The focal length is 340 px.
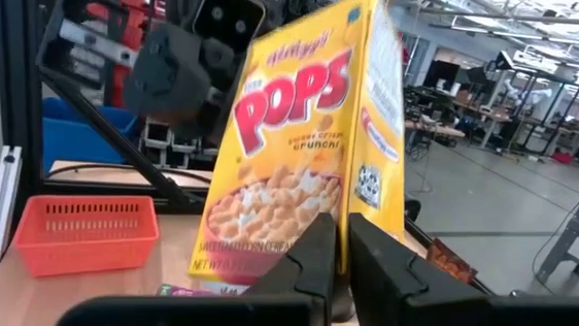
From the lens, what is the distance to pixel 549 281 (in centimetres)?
230.3

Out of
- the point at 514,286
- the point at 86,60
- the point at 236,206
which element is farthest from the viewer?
the point at 514,286

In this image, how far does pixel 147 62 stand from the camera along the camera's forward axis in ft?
0.677

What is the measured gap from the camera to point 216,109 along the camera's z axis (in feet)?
0.722

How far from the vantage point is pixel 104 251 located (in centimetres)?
42.6

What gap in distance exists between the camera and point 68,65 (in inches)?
8.39

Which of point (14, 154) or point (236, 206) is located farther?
point (14, 154)

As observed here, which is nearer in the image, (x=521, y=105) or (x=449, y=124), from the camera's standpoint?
(x=449, y=124)

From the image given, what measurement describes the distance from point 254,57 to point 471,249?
2866 mm

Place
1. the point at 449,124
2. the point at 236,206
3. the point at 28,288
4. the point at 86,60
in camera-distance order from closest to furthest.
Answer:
the point at 236,206 → the point at 86,60 → the point at 28,288 → the point at 449,124

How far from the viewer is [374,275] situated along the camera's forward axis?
71 mm

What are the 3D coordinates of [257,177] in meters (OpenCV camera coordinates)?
(-0.012, 0.006, 0.127)

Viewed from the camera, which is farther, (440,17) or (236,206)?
(440,17)

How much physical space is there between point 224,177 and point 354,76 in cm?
6.5

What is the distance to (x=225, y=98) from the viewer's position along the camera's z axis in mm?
221

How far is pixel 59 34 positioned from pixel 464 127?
5.567m

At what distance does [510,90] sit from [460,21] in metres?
1.263

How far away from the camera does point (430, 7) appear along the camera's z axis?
4911 mm

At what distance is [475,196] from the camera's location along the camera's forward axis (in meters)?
3.653

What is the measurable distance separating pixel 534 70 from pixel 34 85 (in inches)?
228.82

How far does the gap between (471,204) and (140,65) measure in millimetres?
3796

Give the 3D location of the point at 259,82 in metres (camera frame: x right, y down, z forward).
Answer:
(-0.014, -0.038, 0.158)

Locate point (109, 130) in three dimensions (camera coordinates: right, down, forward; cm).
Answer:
(-27.0, -4.9, 51.3)
